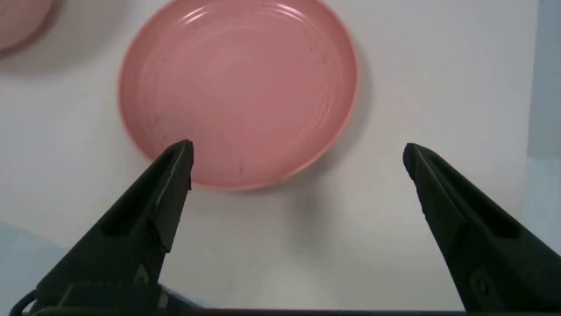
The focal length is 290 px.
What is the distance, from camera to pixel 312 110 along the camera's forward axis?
0.23 m

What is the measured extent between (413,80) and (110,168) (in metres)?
0.26

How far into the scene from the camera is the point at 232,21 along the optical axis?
0.26 meters

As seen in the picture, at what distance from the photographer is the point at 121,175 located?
22.1cm

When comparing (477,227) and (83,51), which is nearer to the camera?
(477,227)

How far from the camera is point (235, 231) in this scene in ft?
0.67

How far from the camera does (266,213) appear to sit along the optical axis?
0.685 feet

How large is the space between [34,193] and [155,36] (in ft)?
0.51

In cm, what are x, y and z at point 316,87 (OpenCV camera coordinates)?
(3.1, -5.7, 23.7)

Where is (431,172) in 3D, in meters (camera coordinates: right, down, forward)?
(0.055, 0.006, 0.103)

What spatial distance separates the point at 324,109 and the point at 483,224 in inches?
6.31

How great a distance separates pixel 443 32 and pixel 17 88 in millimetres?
383

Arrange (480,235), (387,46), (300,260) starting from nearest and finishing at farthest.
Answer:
(480,235) < (300,260) < (387,46)

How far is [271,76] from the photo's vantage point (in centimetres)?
24.7

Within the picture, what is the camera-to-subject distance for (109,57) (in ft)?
0.85

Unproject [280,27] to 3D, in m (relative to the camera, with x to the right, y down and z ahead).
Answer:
(0.001, -0.116, 0.258)

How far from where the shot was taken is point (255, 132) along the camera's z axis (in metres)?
0.23

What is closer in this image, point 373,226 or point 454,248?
point 454,248

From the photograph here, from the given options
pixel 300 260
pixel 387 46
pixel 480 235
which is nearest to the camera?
pixel 480 235

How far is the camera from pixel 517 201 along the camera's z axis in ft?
0.68

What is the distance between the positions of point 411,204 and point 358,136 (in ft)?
0.21

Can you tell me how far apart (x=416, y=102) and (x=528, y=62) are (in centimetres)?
11.0

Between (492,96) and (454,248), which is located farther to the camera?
(492,96)
